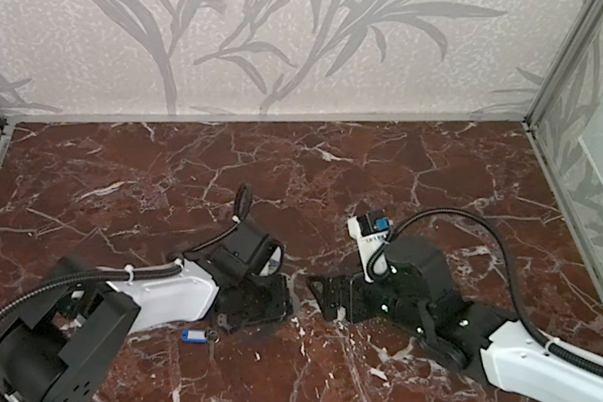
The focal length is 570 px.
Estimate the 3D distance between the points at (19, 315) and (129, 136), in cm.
73.9
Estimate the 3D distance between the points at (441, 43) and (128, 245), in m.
0.74
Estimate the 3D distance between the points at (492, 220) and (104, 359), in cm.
83.0
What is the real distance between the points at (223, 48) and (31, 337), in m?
0.77
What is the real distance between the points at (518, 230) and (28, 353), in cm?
90.7
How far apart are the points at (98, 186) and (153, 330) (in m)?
0.34
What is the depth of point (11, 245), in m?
1.04
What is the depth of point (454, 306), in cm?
66.8
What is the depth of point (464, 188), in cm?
112.4
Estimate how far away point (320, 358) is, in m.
0.90
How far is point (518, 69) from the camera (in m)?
1.20
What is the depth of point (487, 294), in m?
0.98
